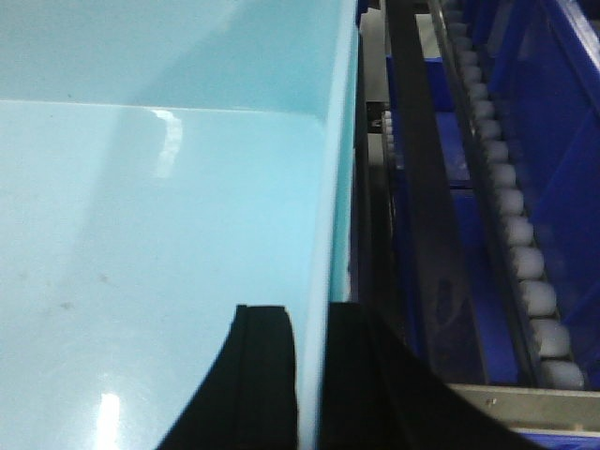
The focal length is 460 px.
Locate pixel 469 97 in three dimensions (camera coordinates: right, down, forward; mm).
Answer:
(208, -137, 571)

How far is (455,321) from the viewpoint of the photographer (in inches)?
12.79

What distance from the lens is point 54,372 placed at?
19.6cm

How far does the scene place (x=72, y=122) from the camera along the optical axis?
23.3 cm

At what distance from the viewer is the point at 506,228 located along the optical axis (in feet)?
1.446

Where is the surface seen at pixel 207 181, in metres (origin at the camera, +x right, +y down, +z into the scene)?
(-0.043, -0.013, 0.217)

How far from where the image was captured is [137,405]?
19.1 centimetres

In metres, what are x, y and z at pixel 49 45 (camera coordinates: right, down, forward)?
(-0.114, -0.075, 0.213)

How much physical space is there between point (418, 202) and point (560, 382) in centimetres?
17.2

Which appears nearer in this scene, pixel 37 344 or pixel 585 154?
pixel 37 344

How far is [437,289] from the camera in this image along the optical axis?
34.3cm

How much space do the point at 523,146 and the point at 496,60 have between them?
0.121 metres

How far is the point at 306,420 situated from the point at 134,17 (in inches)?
7.38

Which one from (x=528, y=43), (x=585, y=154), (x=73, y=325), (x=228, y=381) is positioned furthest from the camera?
(x=528, y=43)

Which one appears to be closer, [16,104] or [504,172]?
[16,104]

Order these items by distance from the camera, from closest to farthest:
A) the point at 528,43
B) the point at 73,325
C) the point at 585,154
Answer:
the point at 73,325, the point at 585,154, the point at 528,43

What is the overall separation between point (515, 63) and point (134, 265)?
0.447 meters

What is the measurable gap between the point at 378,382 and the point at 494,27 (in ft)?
1.917

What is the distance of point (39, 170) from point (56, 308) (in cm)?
6.7

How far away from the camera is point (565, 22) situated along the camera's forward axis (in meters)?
0.351

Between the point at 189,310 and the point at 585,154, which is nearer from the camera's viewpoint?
the point at 189,310

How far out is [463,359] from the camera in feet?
0.999

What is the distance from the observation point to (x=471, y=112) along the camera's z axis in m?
0.548
